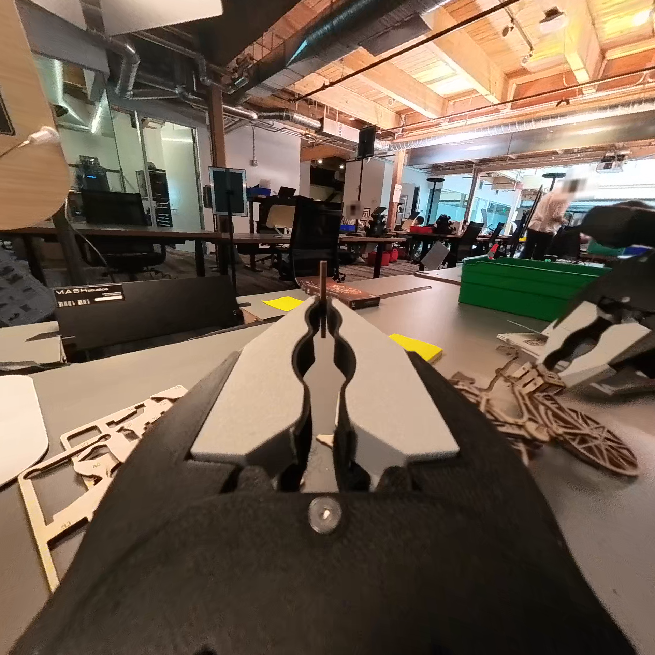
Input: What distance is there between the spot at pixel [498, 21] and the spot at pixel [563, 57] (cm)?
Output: 153.9 centimeters
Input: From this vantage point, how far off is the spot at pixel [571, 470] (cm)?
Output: 20.7 centimeters
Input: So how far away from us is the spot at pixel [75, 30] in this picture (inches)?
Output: 123.9 inches
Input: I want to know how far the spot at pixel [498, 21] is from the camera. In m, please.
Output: 3.604 meters
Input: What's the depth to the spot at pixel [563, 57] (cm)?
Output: 423.1 centimeters
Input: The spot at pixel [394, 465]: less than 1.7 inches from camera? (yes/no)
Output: no
